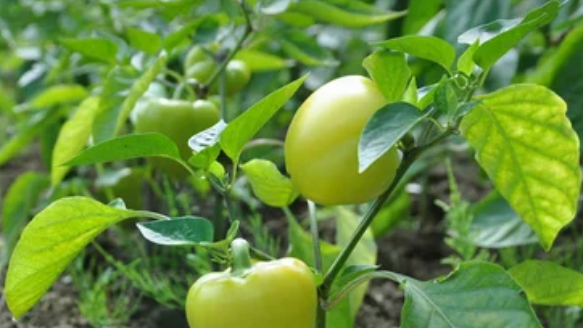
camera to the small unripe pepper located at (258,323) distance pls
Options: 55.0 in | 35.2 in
35.2 in
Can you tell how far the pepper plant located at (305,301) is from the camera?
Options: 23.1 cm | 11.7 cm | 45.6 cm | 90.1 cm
90.1 cm
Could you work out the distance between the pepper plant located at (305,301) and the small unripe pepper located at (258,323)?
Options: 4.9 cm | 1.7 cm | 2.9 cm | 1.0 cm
2.9 cm
